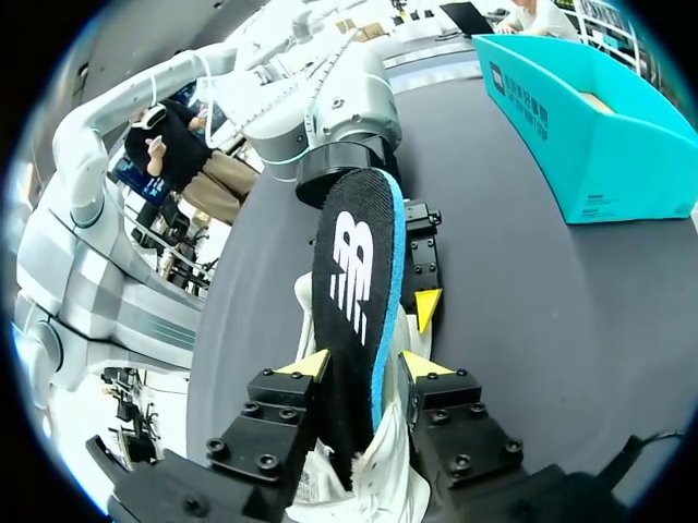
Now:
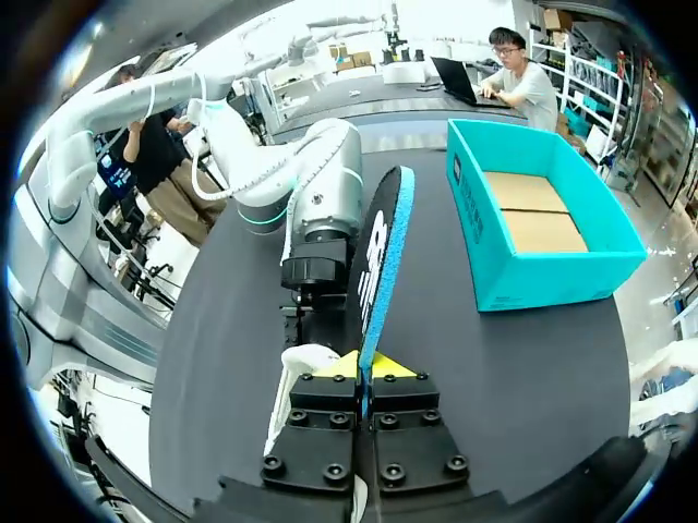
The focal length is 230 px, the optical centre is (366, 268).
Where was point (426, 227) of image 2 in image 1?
[481, 140]
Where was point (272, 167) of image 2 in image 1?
[283, 92]
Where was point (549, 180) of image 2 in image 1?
[596, 95]
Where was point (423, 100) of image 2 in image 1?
[445, 46]
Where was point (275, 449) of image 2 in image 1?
on the gripper
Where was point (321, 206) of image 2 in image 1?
[343, 109]
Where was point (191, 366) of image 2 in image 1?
[223, 341]
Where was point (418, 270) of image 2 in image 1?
[482, 183]
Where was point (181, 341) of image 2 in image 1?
[215, 316]
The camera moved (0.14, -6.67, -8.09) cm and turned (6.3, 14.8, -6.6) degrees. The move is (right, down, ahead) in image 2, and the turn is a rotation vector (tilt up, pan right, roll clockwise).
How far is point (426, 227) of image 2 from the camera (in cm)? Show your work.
In image 1: (481, 140)
Lens distortion: too large to triangulate
Estimated depth ≈ 41.3 cm
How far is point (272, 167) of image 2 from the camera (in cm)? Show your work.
In image 1: (283, 92)
Lens distortion: too large to triangulate
Estimated depth ≈ 28.2 cm
